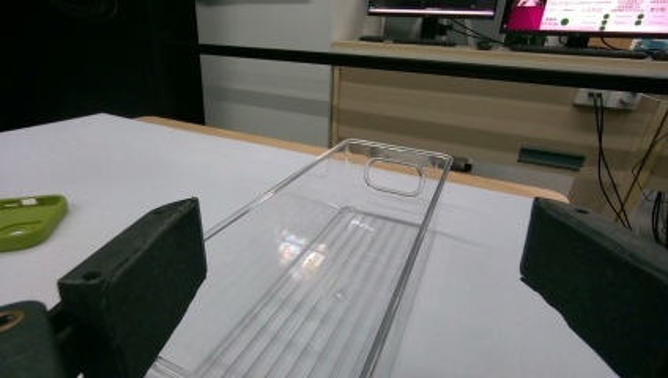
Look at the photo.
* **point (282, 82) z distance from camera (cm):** 160.7
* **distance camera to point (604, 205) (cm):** 133.0
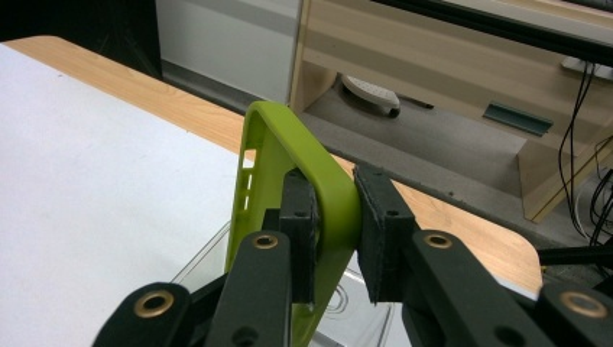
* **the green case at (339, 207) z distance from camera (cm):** 9.0
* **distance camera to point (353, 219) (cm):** 9.1
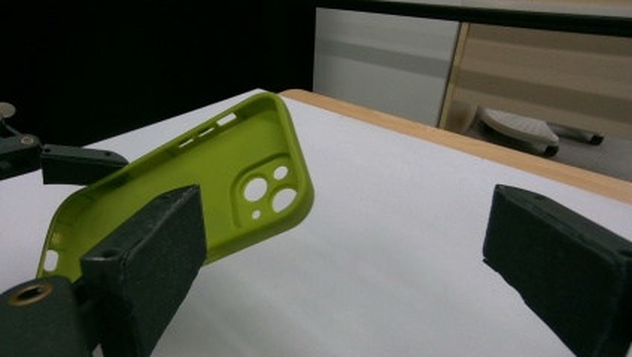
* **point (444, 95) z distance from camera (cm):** 141.1
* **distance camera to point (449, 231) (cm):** 28.8
